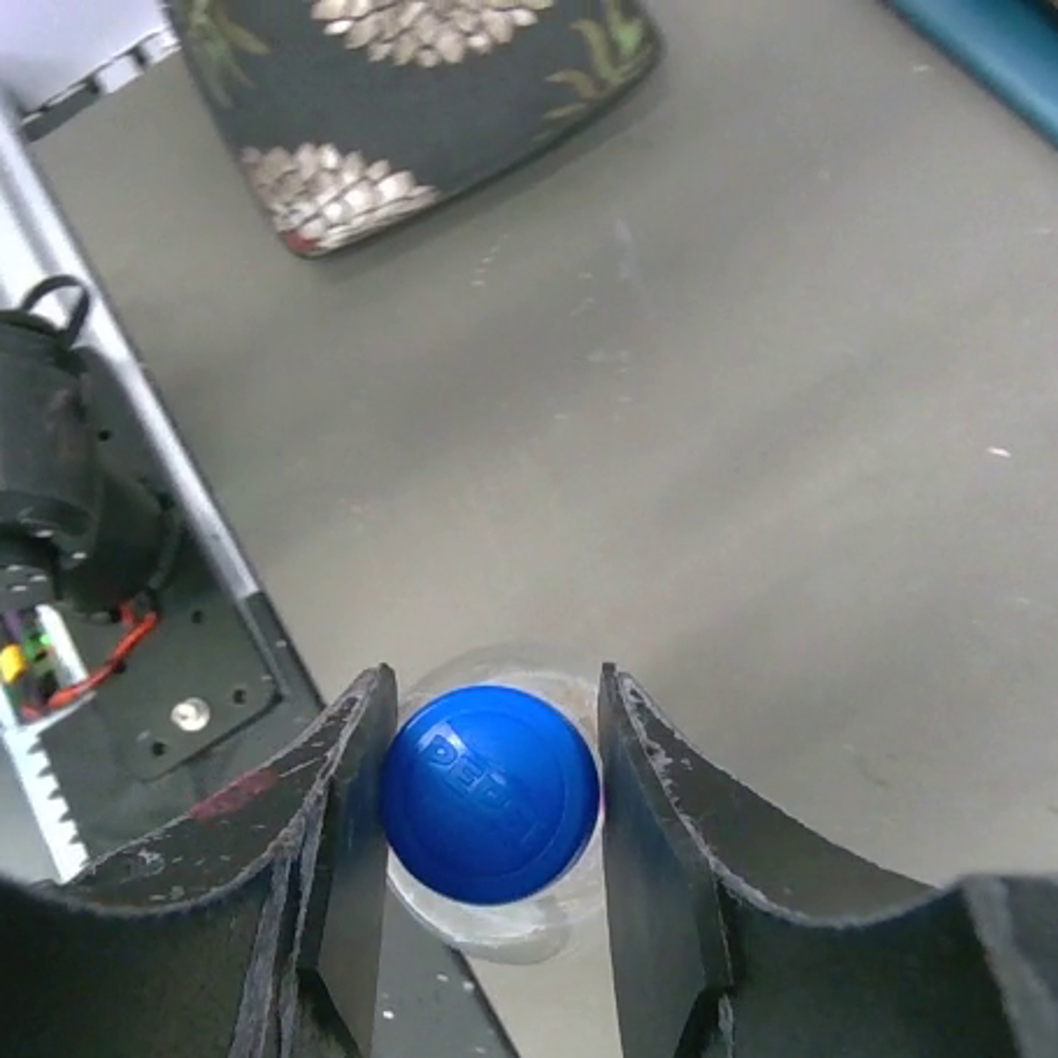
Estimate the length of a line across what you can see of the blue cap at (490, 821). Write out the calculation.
Physical size ≈ 2.9 cm
Edge pixels: (490, 687), (490, 903)
Apparent size = 903 - 687 = 216 px
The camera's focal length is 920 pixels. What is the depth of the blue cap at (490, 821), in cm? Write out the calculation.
Distance = focal length * physical size / apparent size = 920 * 2.9 / 216 = 12.4 cm
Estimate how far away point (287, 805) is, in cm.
9.0
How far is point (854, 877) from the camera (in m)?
0.072
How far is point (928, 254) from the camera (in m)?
0.384
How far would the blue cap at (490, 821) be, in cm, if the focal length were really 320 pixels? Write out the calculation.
Distance = focal length * physical size / apparent size = 320 * 2.9 / 216 = 4.3 cm
